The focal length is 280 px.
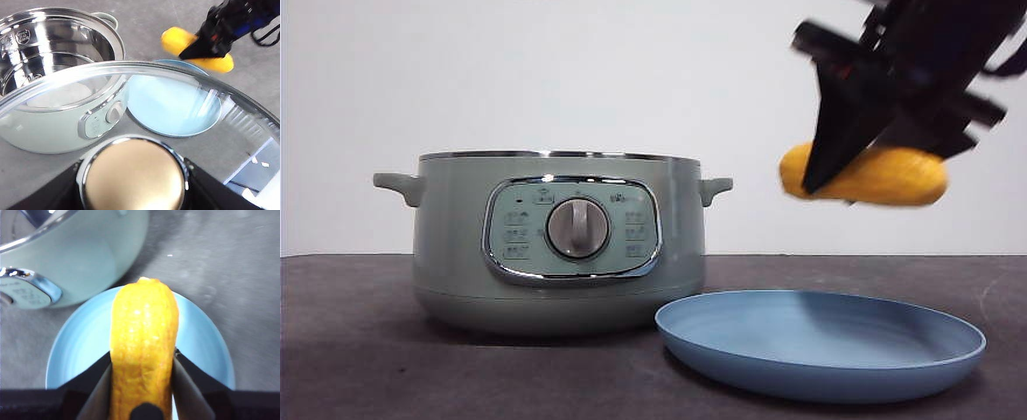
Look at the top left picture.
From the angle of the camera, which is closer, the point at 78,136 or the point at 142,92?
the point at 78,136

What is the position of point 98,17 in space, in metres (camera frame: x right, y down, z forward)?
(-0.077, -0.160, 0.519)

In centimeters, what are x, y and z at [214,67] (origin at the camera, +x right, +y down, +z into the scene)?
(14.6, -7.2, 55.5)

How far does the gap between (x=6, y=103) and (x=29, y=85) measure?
0.056 feet

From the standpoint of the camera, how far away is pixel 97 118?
0.42 m

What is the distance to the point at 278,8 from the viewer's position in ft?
1.33

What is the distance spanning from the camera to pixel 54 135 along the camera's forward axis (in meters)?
0.42

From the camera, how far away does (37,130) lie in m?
0.41

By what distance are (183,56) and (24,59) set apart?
0.31m

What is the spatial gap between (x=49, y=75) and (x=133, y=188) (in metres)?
0.10

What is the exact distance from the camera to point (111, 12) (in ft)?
2.48

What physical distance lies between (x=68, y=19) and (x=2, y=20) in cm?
11.3

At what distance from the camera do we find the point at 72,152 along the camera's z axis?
49.1 centimetres

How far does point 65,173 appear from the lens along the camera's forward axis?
112mm

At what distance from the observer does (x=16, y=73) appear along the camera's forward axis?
51.9cm

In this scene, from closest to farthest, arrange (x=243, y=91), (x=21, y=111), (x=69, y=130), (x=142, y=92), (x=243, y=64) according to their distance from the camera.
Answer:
1. (x=21, y=111)
2. (x=69, y=130)
3. (x=142, y=92)
4. (x=243, y=91)
5. (x=243, y=64)

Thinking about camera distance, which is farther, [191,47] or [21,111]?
[191,47]

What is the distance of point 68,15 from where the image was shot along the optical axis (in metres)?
0.53

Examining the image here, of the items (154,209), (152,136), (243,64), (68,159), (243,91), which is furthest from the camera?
(243,64)

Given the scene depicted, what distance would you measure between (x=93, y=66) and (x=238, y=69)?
549 millimetres

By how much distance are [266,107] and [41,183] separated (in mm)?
467

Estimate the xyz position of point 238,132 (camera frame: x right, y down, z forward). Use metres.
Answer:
(0.192, 0.053, 0.549)
